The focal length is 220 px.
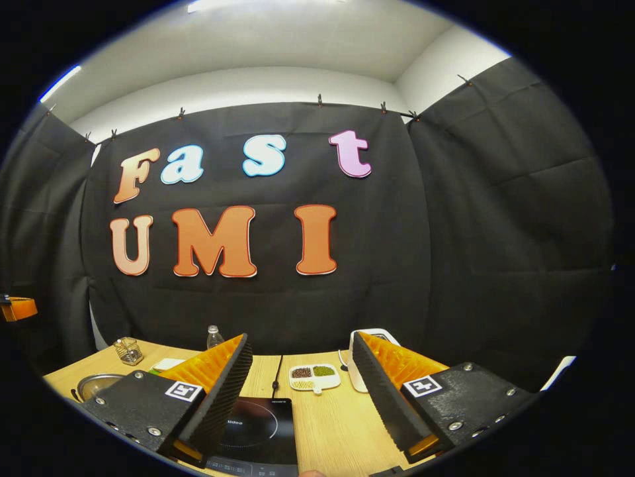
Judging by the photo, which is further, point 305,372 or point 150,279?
point 150,279

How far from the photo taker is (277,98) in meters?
0.915

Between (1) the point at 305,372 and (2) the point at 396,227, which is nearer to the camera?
(1) the point at 305,372

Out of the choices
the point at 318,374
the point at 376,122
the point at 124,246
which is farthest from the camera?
the point at 376,122

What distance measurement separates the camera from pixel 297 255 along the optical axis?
81.3 centimetres

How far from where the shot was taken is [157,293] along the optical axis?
2.261 ft

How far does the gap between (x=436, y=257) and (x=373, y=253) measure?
13.16 inches

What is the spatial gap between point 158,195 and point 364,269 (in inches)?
38.33

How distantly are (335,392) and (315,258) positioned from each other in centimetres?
55.6

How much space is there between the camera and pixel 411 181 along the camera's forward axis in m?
0.938

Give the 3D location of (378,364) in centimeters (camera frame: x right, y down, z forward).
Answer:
(3.6, 7.8, 9.4)

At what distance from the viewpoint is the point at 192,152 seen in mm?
770

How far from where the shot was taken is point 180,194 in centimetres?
74.5

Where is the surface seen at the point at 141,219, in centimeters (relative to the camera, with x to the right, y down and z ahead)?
(-77.7, -10.4, 69.8)

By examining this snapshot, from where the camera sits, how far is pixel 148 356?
1.703 feet

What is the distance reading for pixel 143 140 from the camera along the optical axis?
725mm

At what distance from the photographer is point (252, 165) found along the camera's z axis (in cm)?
80.7

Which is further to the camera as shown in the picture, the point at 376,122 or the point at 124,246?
the point at 376,122

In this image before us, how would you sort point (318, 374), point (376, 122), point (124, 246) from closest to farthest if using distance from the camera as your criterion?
point (318, 374), point (124, 246), point (376, 122)

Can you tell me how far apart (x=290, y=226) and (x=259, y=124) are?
0.589 meters

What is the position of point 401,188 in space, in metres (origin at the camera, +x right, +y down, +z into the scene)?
(0.403, -0.267, 0.922)

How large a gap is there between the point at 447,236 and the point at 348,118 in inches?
32.19

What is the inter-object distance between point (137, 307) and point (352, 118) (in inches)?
59.69
